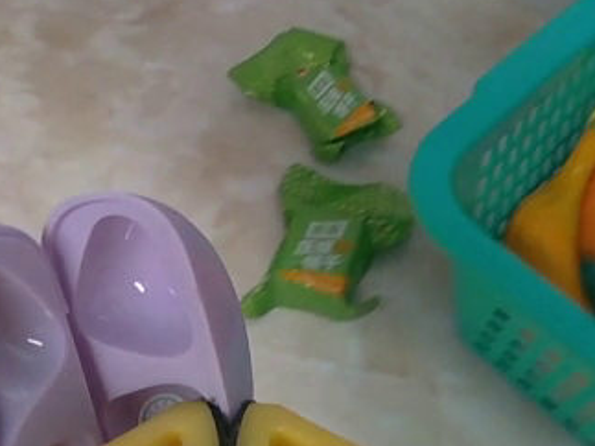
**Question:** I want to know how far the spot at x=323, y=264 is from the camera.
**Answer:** 31.7cm

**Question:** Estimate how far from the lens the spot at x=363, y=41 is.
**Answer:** 42.7cm

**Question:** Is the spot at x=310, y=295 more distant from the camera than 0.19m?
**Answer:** yes

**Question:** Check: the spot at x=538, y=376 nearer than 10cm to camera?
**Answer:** no

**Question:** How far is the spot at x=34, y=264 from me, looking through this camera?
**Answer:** 8.3cm

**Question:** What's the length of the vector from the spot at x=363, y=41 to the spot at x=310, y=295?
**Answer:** 18.1cm

